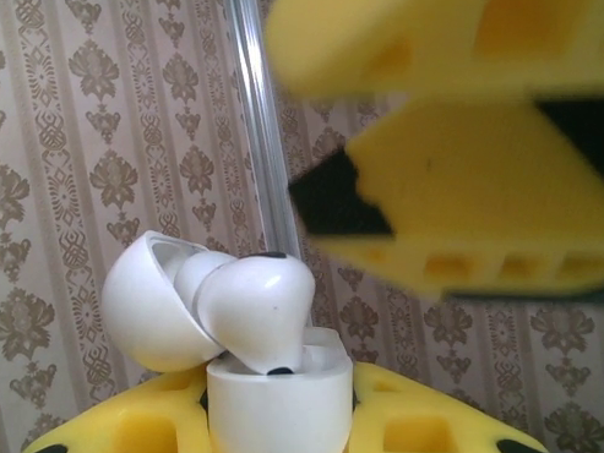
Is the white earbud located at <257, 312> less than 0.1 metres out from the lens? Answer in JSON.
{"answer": true}
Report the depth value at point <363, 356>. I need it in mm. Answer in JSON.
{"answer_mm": 779}
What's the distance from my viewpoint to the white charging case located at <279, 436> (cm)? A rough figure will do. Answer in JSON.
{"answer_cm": 7}
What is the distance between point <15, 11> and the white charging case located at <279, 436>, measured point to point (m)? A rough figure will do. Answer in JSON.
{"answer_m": 0.58}
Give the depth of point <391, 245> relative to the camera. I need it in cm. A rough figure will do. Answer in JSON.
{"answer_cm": 9}
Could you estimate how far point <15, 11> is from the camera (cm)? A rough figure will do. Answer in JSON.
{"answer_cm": 49}
